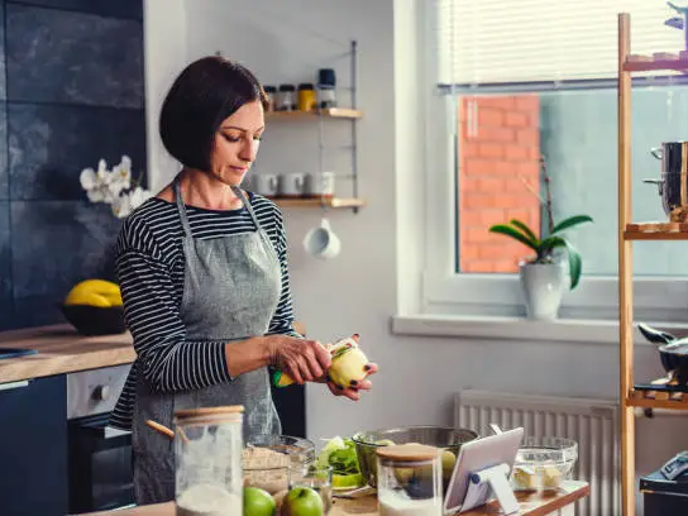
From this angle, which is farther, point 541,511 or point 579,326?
point 579,326

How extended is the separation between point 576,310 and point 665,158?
1183mm

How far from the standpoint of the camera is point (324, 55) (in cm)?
428

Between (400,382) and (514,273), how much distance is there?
56 cm

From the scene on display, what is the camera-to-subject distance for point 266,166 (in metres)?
4.46

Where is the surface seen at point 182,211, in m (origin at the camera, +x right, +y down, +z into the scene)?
(-0.34, -0.10, 2.52)

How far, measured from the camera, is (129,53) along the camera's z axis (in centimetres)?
431

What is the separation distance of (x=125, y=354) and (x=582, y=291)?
5.11 ft

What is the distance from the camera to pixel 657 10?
12.5ft

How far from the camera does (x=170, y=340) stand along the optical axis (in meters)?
2.40

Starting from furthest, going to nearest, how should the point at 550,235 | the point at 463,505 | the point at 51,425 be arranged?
the point at 550,235 → the point at 51,425 → the point at 463,505

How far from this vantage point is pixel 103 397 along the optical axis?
353cm

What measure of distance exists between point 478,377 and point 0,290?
5.34 ft

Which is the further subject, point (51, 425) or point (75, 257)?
point (75, 257)

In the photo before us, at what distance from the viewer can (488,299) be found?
4.22m

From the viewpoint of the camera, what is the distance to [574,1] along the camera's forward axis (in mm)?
3954

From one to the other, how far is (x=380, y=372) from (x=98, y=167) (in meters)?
1.24

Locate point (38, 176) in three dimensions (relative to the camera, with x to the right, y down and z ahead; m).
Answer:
(-1.03, -0.27, 3.97)

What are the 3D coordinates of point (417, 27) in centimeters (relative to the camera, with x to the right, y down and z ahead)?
(27, -83, 427)

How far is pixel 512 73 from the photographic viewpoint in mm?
4087

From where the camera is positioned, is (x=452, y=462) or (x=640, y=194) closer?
(x=452, y=462)

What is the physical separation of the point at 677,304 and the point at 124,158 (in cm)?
193

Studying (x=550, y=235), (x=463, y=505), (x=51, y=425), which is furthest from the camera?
(x=550, y=235)
